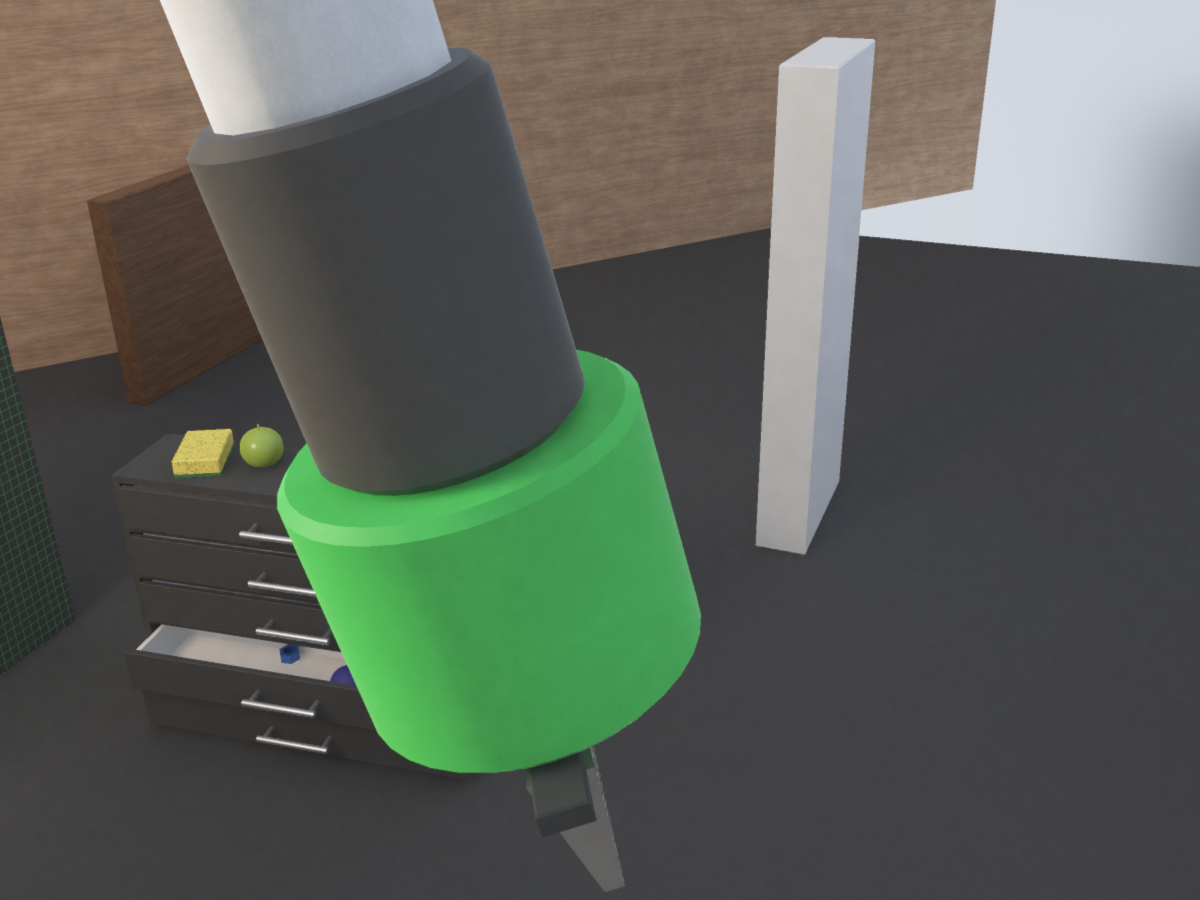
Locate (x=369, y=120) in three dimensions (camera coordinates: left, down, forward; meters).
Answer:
(0.039, -0.055, 0.204)

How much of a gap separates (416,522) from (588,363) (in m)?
0.064

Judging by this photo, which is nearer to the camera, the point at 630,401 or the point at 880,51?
the point at 630,401

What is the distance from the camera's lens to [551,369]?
0.239m

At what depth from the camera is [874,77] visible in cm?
477.2

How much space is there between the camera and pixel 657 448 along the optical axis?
3.053 m

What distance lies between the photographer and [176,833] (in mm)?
1877

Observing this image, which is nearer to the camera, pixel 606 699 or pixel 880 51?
pixel 606 699

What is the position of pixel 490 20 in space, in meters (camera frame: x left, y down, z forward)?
(0.352, -1.381, 3.894)

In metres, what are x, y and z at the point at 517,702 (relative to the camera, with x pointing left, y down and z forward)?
(0.017, 0.051, 0.244)

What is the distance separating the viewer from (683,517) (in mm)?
2737

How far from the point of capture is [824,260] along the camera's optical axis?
229.2 centimetres

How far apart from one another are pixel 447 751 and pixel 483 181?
117 mm

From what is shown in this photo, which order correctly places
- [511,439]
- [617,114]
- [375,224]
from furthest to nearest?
[617,114] > [511,439] > [375,224]

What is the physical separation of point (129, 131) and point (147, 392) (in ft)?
2.559

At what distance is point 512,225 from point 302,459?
0.254 feet

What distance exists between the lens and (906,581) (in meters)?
2.486

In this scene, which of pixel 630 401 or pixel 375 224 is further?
pixel 630 401

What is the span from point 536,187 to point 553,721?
4082mm

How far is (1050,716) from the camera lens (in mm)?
2097

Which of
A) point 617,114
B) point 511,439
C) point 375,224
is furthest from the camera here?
point 617,114

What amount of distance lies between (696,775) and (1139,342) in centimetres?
238.1

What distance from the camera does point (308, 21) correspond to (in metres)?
0.201
